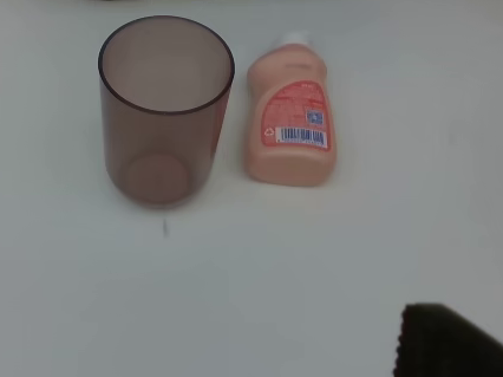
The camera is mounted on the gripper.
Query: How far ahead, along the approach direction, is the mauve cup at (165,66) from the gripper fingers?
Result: 26 centimeters or so.
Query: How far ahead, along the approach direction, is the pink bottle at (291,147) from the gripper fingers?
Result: 28 centimeters or so.
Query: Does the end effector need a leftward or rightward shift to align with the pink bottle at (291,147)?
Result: Right, judging by the image.
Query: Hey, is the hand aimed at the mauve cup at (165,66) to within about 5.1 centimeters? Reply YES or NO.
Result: YES
